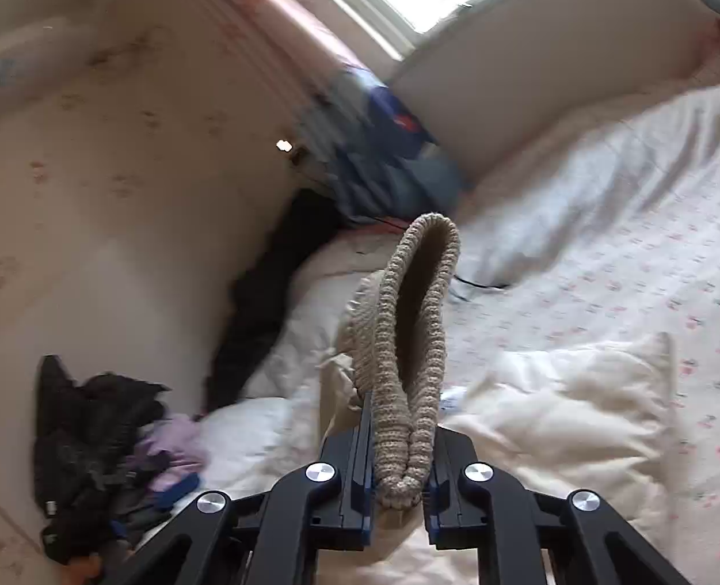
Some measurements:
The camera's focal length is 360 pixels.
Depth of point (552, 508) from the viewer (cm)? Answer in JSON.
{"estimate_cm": 6.3}

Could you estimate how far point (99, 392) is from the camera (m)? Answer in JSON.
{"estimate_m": 0.530}

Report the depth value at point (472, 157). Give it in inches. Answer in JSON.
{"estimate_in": 31.5}

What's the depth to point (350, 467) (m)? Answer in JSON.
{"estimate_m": 0.083}

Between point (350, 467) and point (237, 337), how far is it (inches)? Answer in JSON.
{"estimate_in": 31.2}

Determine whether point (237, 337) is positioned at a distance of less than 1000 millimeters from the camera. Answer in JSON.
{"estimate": true}

